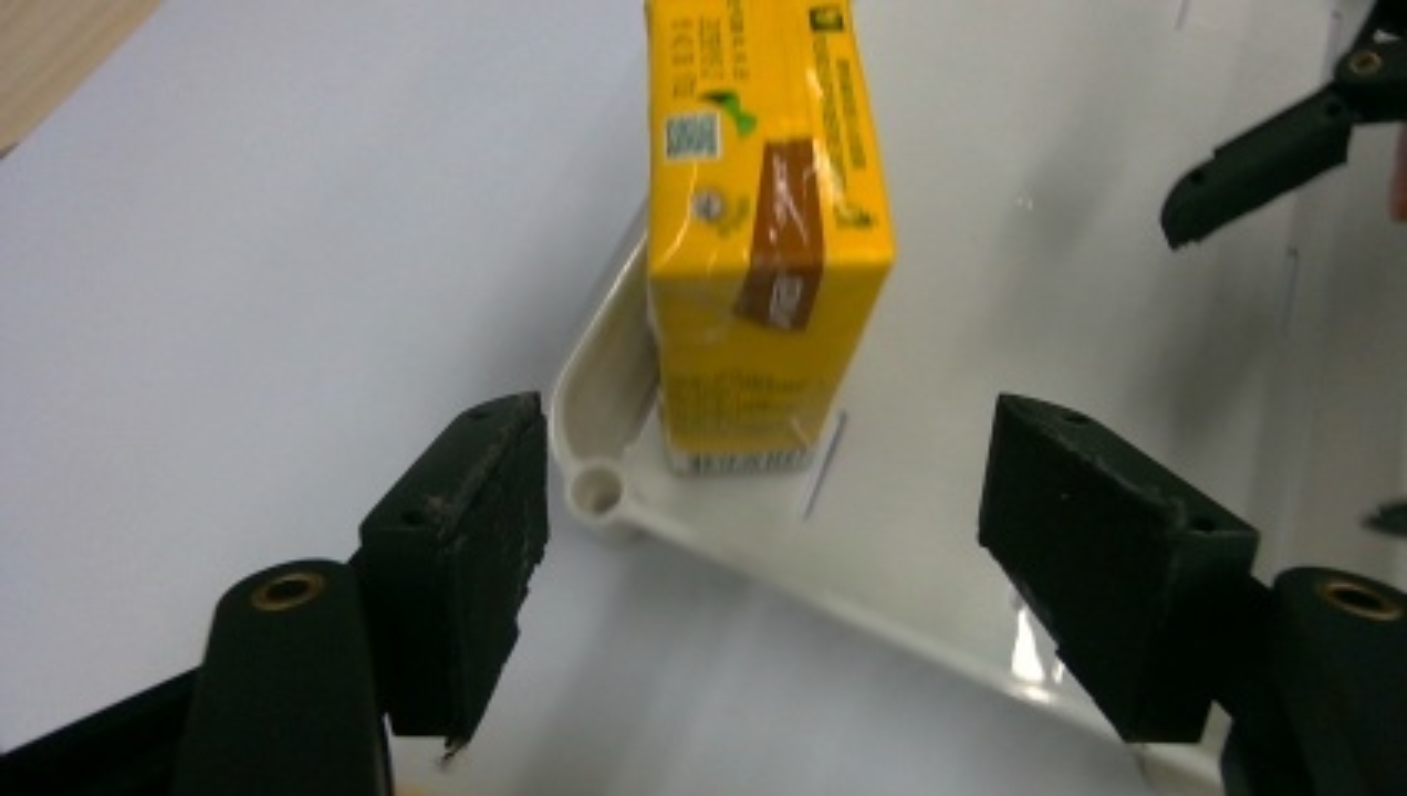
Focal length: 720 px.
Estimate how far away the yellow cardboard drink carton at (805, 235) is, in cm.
11.8
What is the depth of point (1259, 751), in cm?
6.3
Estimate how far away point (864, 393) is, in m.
0.23
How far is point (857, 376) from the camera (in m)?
0.23
